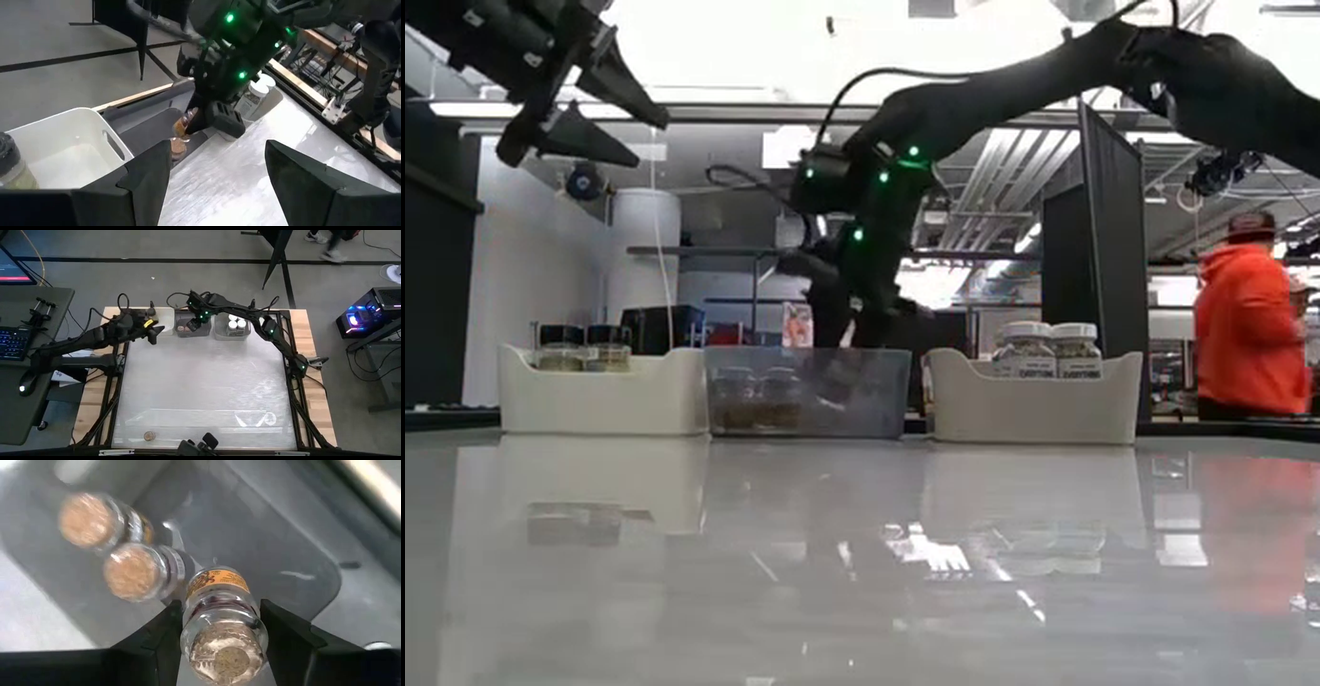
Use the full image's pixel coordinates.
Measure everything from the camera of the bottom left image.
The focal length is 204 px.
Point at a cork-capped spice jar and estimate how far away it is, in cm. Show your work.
Position in the image: (219, 595)
Opposite edges: (182, 626), (264, 626)
Span in the image = 264 - 182 = 82 px
Real span ≈ 3.4 cm
Depth = focal length × real span / span in the image = 204 × 3.4 / 82 = 8.5 cm
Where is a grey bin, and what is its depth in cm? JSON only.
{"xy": [282, 542], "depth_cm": 17.0}
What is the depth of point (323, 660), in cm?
5.5
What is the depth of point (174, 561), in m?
0.153
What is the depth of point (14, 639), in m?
0.204
